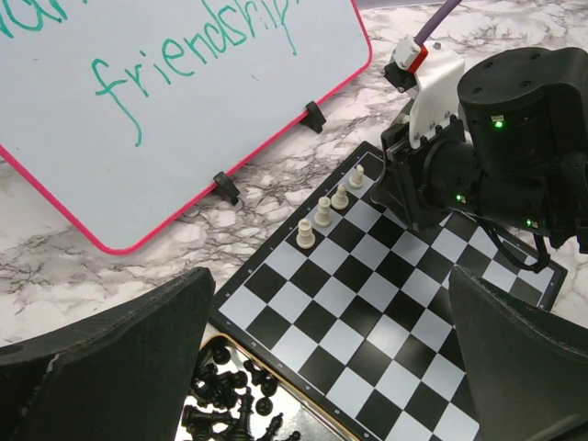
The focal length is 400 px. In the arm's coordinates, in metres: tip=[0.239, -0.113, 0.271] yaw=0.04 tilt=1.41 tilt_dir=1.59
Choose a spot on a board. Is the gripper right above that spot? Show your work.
Board: pixel (127, 96)
Where the gripper would land: (307, 384)
Error right in the picture ≈ -0.183 m
Error up in the picture ≈ 0.231 m
Picture right, in the arm's axes = (cos(yaw), sin(yaw)) = (cos(0.04), sin(0.04)) = (0.999, 0.040)
Picture up, in the arm's axes = (-sin(yaw), cos(yaw)) = (-0.040, 0.999)
Move = error right × picture right + error up × picture up = -0.183 × (0.999, 0.040) + 0.231 × (-0.040, 0.999) = (-0.192, 0.223) m
New position = tip + move = (0.239, -0.113) + (-0.192, 0.223) = (0.047, 0.110) m
Distance to move = √((-0.192)² + 0.223²) = 0.294 m
Lined up (within 0.02 m)? 0.294 ≥ 0.02, so no
